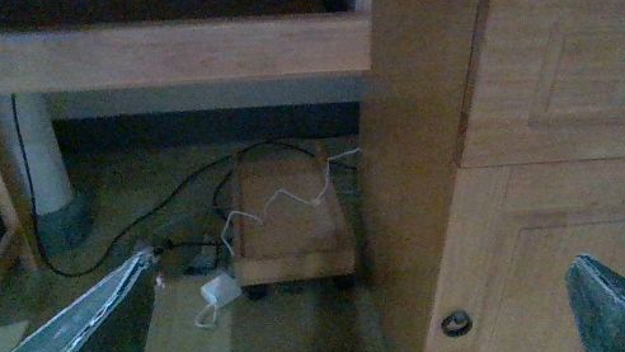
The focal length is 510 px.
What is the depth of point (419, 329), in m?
0.705
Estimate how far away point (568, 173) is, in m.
0.538
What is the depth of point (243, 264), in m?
1.007
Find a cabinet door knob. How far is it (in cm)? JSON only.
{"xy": [455, 323], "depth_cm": 65.8}
